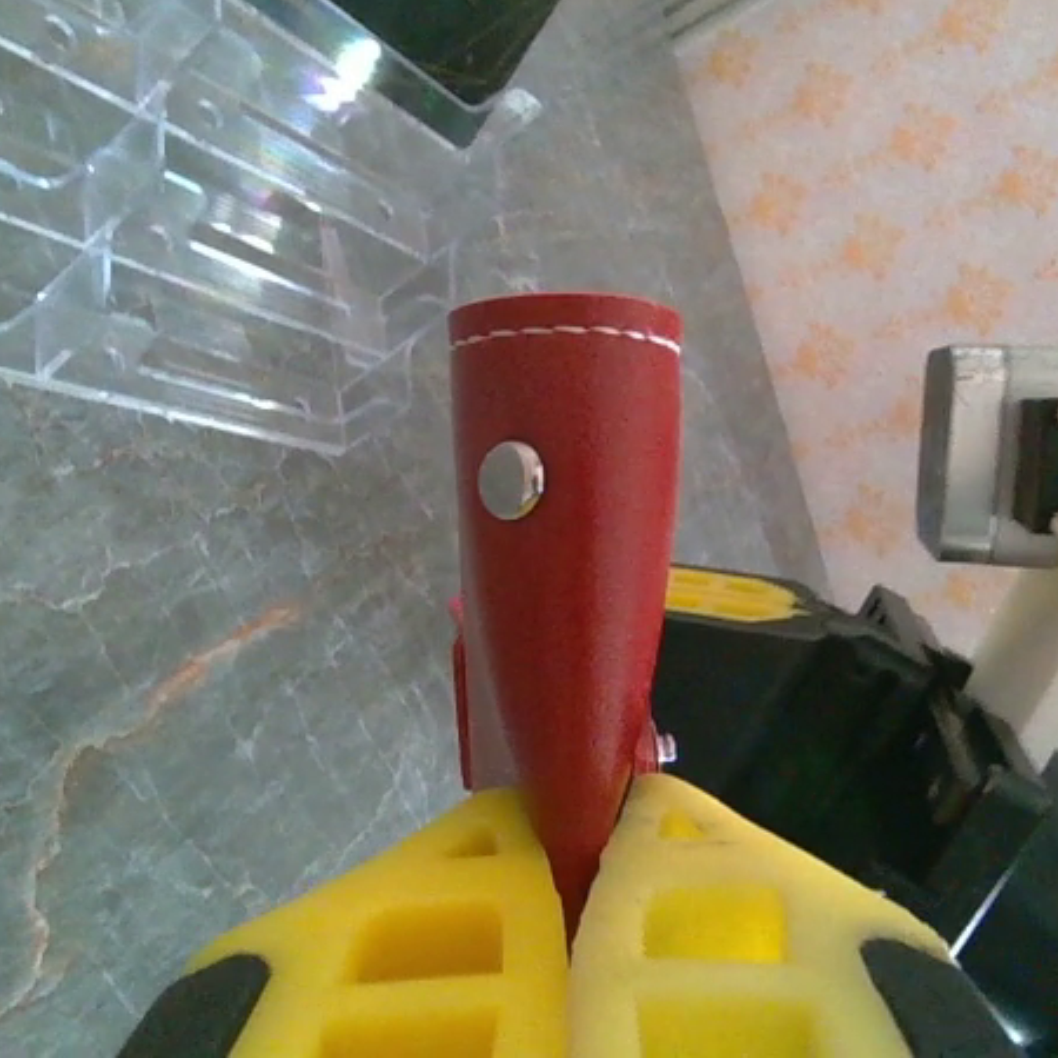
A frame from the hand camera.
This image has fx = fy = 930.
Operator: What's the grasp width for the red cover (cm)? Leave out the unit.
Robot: 1.7
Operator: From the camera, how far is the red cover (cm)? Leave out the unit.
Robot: 7.5
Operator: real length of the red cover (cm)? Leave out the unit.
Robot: 4.9
